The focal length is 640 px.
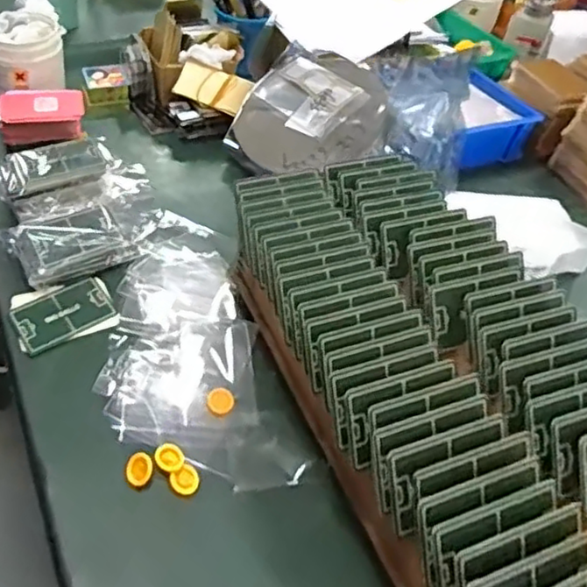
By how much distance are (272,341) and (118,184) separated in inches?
9.56

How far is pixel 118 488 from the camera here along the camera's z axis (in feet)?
1.567

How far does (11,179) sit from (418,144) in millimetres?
428

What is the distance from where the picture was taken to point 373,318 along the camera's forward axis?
47.8 cm

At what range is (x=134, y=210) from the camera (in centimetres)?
64.6

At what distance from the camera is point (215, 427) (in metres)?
0.516

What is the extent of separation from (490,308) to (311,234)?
0.453ft

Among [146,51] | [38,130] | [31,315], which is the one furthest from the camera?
[146,51]

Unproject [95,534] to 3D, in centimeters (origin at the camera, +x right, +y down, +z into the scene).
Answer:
(-13.8, 15.9, 46.3)

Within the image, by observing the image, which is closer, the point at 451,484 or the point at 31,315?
the point at 451,484

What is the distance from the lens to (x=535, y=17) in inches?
35.68

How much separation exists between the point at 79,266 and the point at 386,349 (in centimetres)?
29.0

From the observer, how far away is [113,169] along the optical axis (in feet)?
2.139

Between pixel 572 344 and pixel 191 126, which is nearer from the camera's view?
pixel 572 344

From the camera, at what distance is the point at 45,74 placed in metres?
0.708

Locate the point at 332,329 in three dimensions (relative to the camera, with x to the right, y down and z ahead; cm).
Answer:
(2.3, 2.0, 46.4)

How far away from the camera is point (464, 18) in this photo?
991 millimetres

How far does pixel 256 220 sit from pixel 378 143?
0.228m

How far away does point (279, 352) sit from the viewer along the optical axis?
0.550m

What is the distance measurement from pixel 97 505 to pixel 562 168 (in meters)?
0.631

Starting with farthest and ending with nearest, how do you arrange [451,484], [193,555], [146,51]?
[146,51] > [193,555] > [451,484]

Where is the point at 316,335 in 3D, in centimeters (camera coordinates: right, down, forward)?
(1.2, 2.4, 46.0)

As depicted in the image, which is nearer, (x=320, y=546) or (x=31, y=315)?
(x=320, y=546)
